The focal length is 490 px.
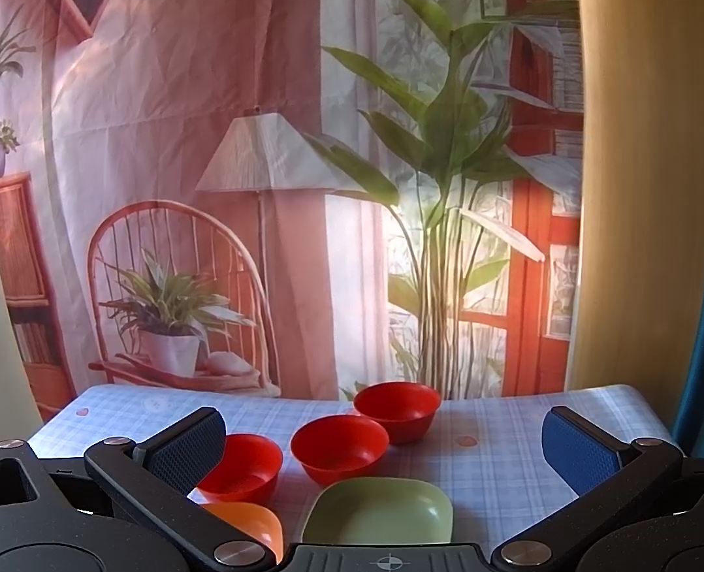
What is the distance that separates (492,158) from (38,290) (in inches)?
40.03

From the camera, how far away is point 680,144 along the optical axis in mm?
656

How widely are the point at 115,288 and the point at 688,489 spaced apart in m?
1.012

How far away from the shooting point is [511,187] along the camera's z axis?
0.695 metres

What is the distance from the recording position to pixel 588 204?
2.265 feet

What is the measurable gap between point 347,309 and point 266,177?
0.254 metres

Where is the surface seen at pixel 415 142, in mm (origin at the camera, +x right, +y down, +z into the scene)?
(92, -214, 708)

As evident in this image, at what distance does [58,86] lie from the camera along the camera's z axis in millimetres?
824

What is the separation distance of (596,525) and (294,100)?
74.9 cm

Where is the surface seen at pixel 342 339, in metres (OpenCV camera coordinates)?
(-0.017, 0.092, 0.842)

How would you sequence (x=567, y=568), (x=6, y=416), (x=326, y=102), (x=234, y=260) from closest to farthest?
(x=567, y=568) → (x=326, y=102) → (x=234, y=260) → (x=6, y=416)

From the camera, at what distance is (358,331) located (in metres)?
0.829

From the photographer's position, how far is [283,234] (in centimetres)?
79.9

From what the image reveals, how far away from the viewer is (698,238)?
2.231 feet

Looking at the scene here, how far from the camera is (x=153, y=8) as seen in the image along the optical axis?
2.379 ft

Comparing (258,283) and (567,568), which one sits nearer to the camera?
(567,568)

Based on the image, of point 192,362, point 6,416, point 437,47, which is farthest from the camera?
point 6,416

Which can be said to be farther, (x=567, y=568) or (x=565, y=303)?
(x=565, y=303)

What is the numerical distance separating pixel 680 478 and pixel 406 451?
1.898 ft

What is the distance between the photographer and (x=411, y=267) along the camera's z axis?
77.1 cm

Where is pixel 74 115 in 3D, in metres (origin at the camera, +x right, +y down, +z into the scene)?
(-0.563, -0.342, 0.832)

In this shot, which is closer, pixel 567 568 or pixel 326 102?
pixel 567 568

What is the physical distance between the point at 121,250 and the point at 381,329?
0.527 metres
